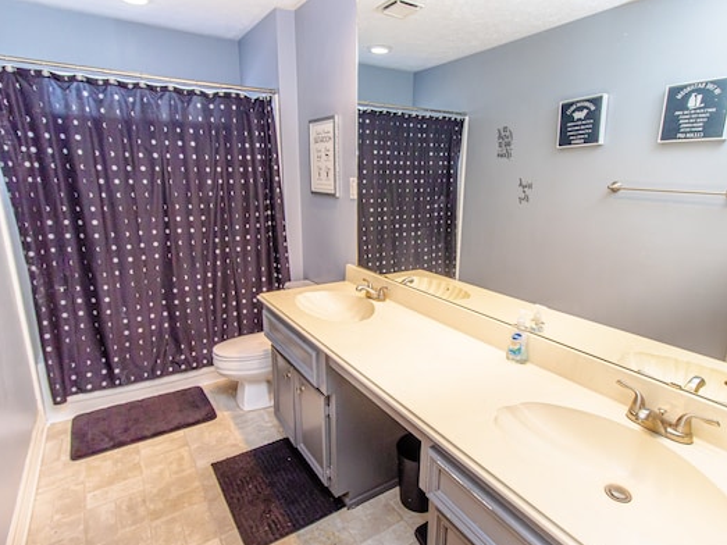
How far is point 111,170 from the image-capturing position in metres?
2.34

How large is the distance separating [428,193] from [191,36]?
226 cm

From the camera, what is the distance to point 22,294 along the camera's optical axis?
226 cm

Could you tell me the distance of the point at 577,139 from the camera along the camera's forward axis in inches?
46.4

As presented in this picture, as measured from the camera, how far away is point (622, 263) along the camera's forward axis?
112 cm

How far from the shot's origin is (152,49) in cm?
278

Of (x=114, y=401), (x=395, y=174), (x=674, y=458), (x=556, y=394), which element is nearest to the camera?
(x=674, y=458)

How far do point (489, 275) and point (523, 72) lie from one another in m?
0.68

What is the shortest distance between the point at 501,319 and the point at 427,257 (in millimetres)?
478

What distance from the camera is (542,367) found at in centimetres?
130

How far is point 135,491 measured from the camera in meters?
1.92

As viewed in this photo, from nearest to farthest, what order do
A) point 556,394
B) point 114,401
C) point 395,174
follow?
point 556,394, point 395,174, point 114,401

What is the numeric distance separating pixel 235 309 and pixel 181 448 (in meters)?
0.93

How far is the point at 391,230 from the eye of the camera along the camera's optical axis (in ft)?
6.79

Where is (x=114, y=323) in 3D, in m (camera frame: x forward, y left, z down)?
(2.48, 1.48, 0.30)

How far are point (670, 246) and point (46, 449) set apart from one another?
289 centimetres

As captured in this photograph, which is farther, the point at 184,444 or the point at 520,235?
the point at 184,444

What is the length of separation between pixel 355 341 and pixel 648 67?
119cm

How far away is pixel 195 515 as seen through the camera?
70.0 inches

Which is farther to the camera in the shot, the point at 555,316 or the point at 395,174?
the point at 395,174

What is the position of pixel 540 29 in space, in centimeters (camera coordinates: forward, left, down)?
(124, -54, -74)

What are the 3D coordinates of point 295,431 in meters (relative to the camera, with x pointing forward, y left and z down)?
(2.00, 0.33, 0.77)

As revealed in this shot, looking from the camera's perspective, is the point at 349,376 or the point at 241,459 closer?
the point at 349,376
